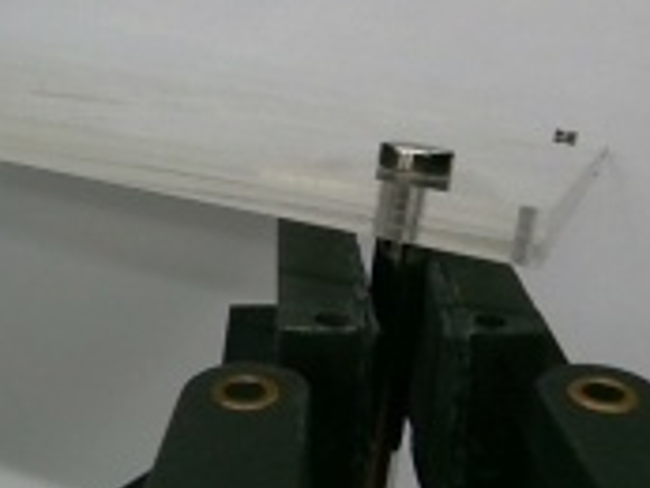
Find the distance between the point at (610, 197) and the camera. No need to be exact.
28 cm
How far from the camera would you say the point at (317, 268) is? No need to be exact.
9 cm
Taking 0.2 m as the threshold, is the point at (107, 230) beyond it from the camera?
Yes
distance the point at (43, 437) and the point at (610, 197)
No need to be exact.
19 cm
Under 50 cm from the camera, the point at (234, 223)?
Yes
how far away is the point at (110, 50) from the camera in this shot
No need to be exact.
38 cm
